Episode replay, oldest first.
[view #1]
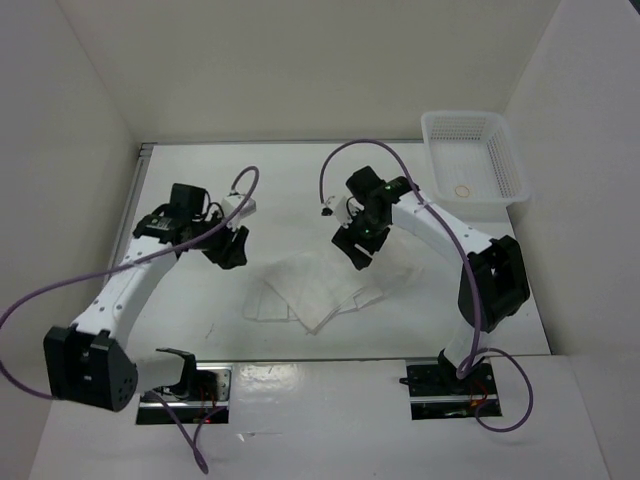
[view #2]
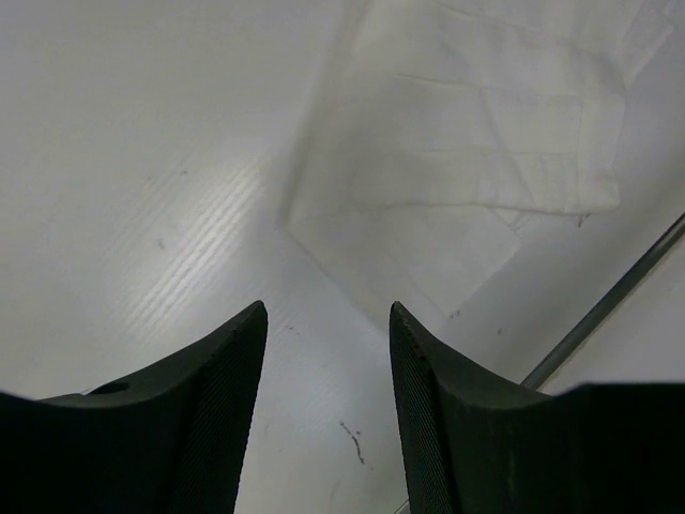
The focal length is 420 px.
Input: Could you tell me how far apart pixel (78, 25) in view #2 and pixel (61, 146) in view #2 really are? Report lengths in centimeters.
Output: 7.1 centimeters
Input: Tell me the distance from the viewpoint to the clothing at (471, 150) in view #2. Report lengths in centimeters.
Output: 28.8 centimeters
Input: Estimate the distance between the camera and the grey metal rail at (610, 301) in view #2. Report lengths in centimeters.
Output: 32.4 centimeters
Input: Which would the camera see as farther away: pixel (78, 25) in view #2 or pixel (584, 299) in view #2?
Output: pixel (584, 299) in view #2
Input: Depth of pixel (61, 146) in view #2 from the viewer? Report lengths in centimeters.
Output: 25.3 centimeters
